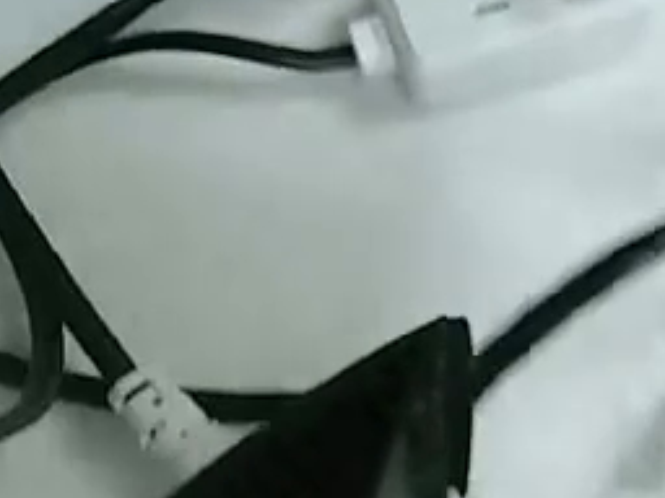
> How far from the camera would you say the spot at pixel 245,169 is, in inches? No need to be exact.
Close to 9 in.
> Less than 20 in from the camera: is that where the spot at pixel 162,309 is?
yes
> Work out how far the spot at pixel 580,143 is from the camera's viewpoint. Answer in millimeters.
I'd say 219 mm.
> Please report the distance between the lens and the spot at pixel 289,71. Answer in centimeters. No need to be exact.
23 cm.
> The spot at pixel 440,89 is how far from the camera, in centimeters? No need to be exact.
Looks like 21 cm.
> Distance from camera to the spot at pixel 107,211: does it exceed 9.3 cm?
yes
